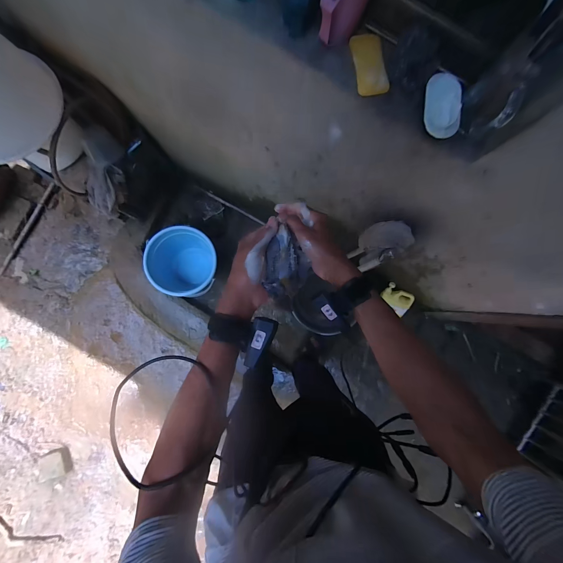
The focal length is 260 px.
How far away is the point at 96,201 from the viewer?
3.553 feet

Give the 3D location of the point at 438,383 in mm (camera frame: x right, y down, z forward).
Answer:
(188, 123, 316)

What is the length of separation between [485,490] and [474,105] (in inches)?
20.91

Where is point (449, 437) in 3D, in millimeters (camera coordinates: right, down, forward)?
(190, 177, 298)

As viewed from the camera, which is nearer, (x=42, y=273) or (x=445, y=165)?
(x=445, y=165)

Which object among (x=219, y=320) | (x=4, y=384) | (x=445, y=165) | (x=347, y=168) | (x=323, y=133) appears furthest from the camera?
(x=4, y=384)

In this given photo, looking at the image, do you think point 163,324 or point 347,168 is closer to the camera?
point 347,168

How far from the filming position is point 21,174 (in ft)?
4.71

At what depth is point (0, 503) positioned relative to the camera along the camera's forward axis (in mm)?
1273

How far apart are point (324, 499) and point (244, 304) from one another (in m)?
0.26

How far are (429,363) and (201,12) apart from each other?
0.73 metres

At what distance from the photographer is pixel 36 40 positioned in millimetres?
896

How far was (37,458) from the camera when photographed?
133.8 cm

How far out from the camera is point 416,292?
1.24m

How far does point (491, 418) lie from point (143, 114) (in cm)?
211.2

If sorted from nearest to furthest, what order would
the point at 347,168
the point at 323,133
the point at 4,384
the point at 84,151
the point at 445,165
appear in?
the point at 445,165 < the point at 323,133 < the point at 347,168 < the point at 84,151 < the point at 4,384

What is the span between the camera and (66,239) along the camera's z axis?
151.2 centimetres

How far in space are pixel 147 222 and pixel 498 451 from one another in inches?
83.66

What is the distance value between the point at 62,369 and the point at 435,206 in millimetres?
1832

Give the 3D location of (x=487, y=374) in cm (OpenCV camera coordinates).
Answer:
(108.1, 48.9, 138.1)

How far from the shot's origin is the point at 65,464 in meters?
1.32

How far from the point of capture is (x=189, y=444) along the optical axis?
1.008 ft

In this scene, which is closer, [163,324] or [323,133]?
[323,133]
